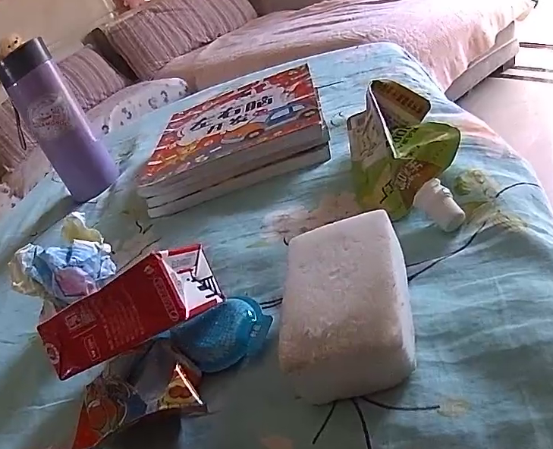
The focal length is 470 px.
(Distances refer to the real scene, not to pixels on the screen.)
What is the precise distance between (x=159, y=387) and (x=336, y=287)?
0.085 m

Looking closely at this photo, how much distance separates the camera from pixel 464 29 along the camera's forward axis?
4.246 ft

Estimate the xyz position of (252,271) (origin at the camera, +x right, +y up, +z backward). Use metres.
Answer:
(-0.013, -0.027, -0.264)

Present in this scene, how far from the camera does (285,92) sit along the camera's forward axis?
16.86 inches

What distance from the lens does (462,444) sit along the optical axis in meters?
0.134

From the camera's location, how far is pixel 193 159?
37.3 centimetres

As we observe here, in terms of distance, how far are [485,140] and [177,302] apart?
0.224m

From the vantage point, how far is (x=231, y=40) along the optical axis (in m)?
1.832

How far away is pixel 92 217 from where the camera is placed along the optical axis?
0.442 metres

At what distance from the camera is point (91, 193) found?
1.606 ft

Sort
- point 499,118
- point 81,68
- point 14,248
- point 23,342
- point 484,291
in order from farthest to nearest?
point 81,68 > point 499,118 > point 14,248 > point 23,342 > point 484,291

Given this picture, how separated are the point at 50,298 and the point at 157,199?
5.25 inches

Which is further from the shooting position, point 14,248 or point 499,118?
point 499,118

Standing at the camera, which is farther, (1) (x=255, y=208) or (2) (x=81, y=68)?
(2) (x=81, y=68)

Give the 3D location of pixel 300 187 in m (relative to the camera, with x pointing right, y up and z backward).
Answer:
(0.017, 0.026, -0.325)

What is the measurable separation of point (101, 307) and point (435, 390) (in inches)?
5.83

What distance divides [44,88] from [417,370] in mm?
449

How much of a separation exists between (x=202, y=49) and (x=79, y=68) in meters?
0.566

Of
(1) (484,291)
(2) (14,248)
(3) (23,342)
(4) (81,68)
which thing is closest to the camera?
(1) (484,291)

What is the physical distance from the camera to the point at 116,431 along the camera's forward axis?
182 millimetres

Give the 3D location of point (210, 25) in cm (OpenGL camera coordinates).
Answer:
(-30.6, 95.0, -205.5)

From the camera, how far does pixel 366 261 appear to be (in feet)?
0.605
